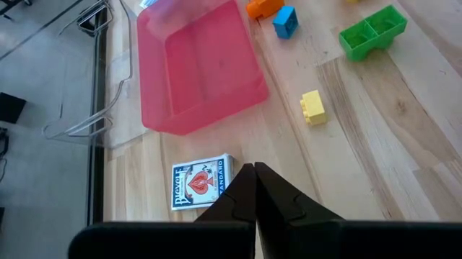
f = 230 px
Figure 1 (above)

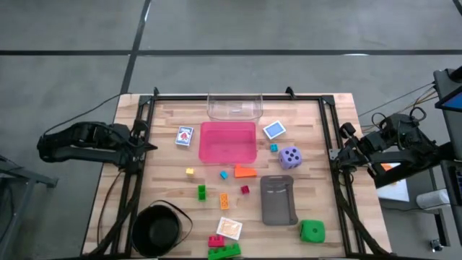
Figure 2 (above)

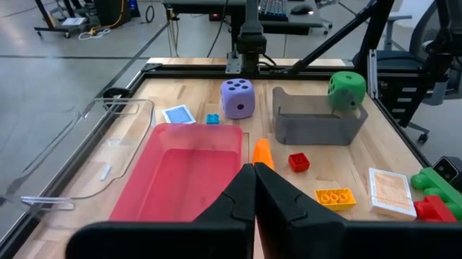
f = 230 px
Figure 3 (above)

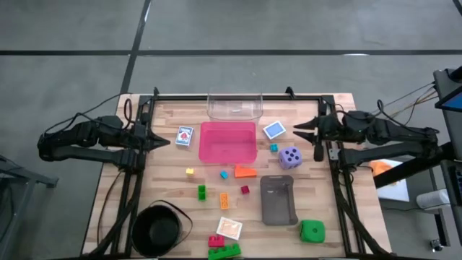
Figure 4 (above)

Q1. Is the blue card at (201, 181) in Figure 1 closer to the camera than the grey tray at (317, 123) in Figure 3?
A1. Yes.

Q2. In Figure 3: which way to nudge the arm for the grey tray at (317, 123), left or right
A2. right

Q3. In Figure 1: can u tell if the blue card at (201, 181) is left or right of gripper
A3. left

